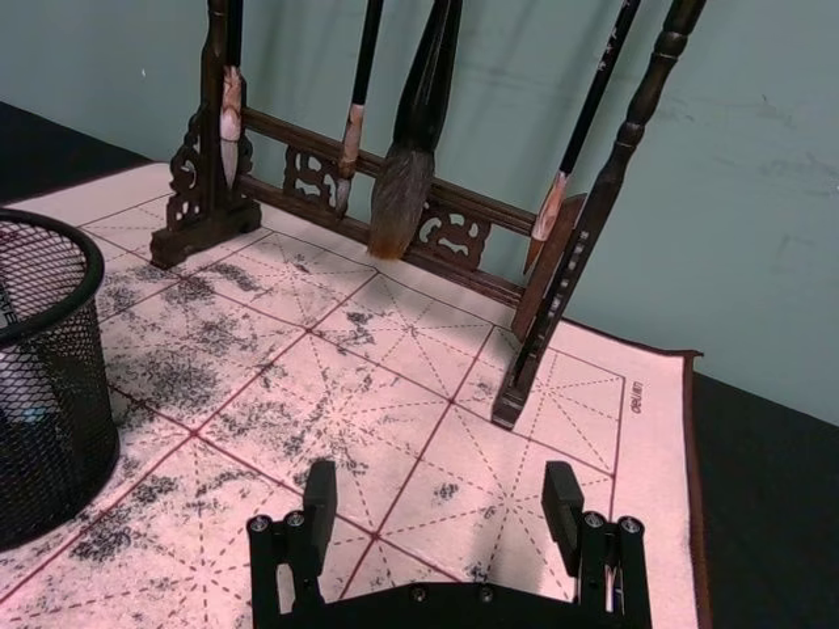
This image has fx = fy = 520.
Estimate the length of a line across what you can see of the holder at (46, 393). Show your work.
True size ≈ 11.8 cm
Edges: (59, 220), (59, 524)
Size in pixels = 524 - 220 = 304 px
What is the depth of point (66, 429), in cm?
18.7
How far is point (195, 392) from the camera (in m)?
0.269
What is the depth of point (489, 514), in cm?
24.9
